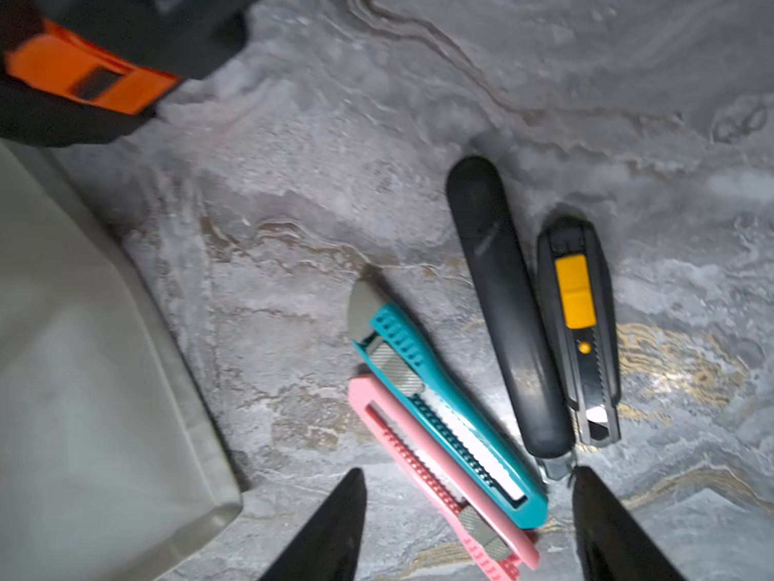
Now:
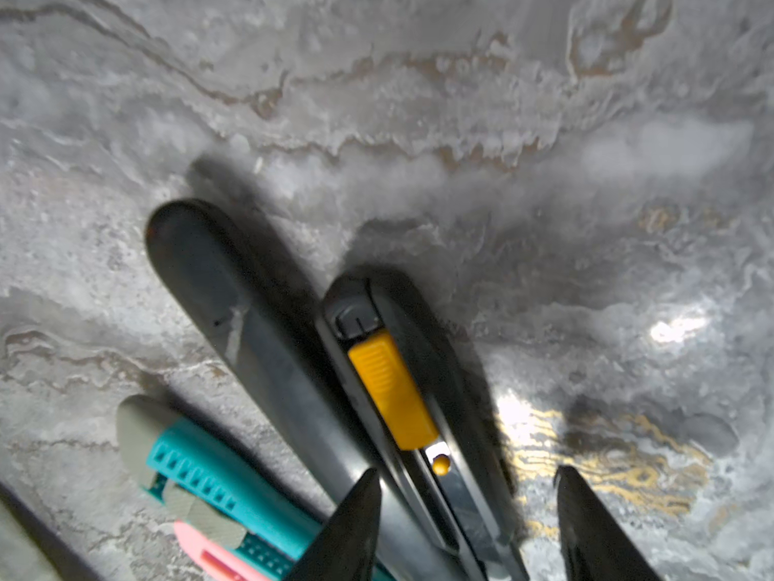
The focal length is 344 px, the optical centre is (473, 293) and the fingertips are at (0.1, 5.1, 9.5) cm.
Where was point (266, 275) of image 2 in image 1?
[509, 210]
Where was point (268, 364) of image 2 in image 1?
[501, 260]
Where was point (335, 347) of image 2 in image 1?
[547, 256]
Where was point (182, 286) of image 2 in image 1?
[463, 204]
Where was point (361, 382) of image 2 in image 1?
[557, 280]
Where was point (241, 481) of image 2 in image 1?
[426, 349]
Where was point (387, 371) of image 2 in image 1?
[578, 276]
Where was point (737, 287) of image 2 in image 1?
out of view
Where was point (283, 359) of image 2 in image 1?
[509, 260]
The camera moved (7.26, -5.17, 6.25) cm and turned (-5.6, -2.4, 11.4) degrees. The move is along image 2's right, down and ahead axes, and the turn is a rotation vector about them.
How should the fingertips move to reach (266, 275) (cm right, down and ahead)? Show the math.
In image 1: (509, 210)
Lens distortion: small
Without the rotation = (509, 210) rotated by (5.6, 2.4, -11.4) degrees = (504, 166)
Shift in x = 504 - 266 = 238 px
Pixels from centre = 504 - 473 = 31 px
Depth = (focal length * move right - pixels from centre * move ahead) / shift = (344 * 7.26 - 31 * 6.25) / 238 = (2497.44 - 193.75) / 238 = 2303.69 / 238 = 9.7 cm
Right of the camera = (x - centre x) * depth / focal length = (266 - 473) * 9.7 / 344 = -5.8 cm
Down from the camera = (y - centre y) * depth / focal length = (275 - 293) * 9.7 / 344 = -0.5 cm
Offset = (right, down, depth) - fingertips = (-5.8, -0.5, 9.7) - (0.1, 5.1, 9.5) = (-5.9, -5.6, 0.2) cm
Is that point where the fingertips would close? no
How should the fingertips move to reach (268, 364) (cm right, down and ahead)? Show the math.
In image 1: (501, 260)
Lens distortion: small
Without the rotation = (501, 260) rotated by (5.6, 2.4, -11.4) degrees = (505, 219)
Shift in x = 505 - 268 = 237 px
Pixels from centre = 505 - 473 = 32 px
Depth = (focal length * move right - pixels from centre * move ahead) / shift = (344 * 7.26 - 32 * 6.25) / 237 = (2497.44 - 200) / 237 = 2297.44 / 237 = 9.7 cm
Right of the camera = (x - centre x) * depth / focal length = (268 - 473) * 9.7 / 344 = -5.8 cm
Down from the camera = (y - centre y) * depth / focal length = (364 - 293) * 9.7 / 344 = 2.0 cm
Offset = (right, down, depth) - fingertips = (-5.8, 2.0, 9.7) - (0.1, 5.1, 9.5) = (-5.9, -3.1, 0.2) cm
Is that point where the fingertips would close? no
